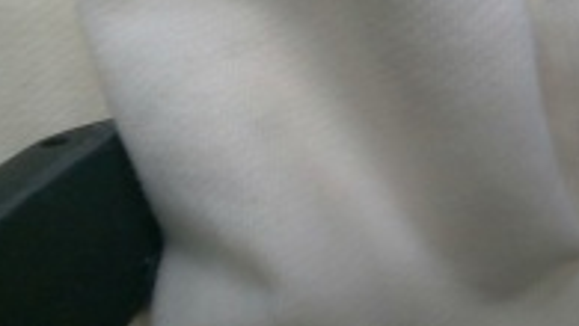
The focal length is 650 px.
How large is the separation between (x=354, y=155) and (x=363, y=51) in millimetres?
11

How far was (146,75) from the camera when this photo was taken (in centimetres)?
6.8

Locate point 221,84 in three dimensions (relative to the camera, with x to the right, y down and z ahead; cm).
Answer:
(-0.6, -0.8, 6.8)

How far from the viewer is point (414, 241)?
0.069 meters

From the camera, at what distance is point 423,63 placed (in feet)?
0.216

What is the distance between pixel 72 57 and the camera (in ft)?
0.264

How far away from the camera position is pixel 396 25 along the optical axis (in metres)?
0.066

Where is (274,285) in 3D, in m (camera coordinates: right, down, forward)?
(-0.001, 0.012, 0.065)

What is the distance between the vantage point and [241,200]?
0.066 m

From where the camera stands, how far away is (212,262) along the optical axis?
0.070 m

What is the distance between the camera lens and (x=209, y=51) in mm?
68

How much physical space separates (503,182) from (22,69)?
5.7 centimetres

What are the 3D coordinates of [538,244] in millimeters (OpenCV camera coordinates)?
(26, 9, 65)

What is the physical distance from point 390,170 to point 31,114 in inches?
1.65

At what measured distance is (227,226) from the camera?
6.7 centimetres

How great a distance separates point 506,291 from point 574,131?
1.9 cm
